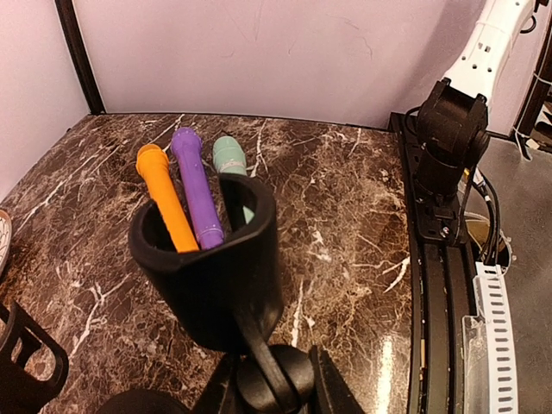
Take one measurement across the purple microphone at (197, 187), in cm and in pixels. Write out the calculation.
Real size ≈ 3.0 cm
Edges: (185, 191), (208, 184)
Size in pixels = √((208 - 185)² + (191 - 184)²) = 24 px
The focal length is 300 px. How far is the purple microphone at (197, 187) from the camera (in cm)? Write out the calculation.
Distance from the camera = focal length × real size / size in pixels = 300 × 3.0 / 24 = 37.5 cm
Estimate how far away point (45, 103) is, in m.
0.516
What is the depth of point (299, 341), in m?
0.253
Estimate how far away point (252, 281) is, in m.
0.074
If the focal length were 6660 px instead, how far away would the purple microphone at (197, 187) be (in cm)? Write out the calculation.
Distance from the camera = focal length × real size / size in pixels = 6660 × 3.0 / 24 = 832.5 cm
